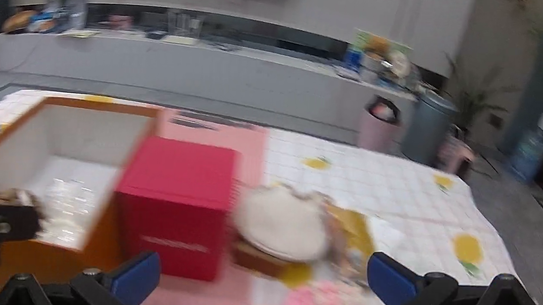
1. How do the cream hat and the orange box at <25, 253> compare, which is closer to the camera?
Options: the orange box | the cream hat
the orange box
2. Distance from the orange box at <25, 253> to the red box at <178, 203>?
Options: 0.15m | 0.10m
0.15m
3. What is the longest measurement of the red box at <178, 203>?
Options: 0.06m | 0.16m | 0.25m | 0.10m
0.16m
